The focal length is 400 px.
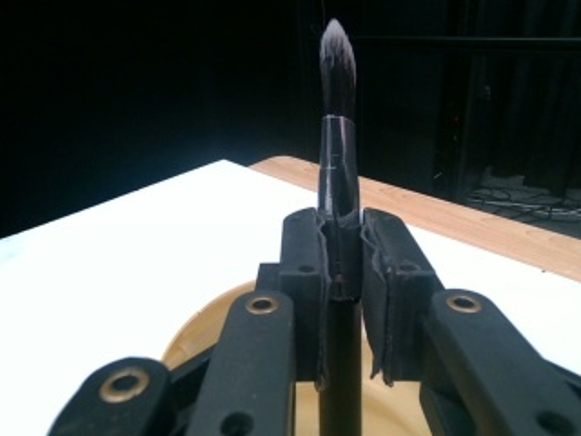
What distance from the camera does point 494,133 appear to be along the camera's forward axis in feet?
6.156

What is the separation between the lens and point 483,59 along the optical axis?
1.258 meters

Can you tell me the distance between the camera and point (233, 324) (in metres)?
0.065

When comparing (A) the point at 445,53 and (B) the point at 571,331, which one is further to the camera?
(A) the point at 445,53

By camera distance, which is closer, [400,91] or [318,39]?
[318,39]

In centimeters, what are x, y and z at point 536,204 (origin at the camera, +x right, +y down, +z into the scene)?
(111.7, -6.2, 173.9)

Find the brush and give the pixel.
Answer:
(336, 137)

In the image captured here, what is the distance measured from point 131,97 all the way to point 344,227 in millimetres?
1097

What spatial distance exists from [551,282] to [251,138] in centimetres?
118.0

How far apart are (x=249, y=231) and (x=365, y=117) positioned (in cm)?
128.0

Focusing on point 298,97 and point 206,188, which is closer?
point 206,188

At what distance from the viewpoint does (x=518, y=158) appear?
1864 millimetres

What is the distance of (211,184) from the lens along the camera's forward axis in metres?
0.479

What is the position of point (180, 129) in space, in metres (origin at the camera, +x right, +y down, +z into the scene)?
(-0.323, -0.260, 1.178)

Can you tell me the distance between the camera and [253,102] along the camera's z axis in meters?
1.317

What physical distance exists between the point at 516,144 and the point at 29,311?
204.5 centimetres

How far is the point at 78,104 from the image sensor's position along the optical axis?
969 millimetres

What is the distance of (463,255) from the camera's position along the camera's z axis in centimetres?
30.9
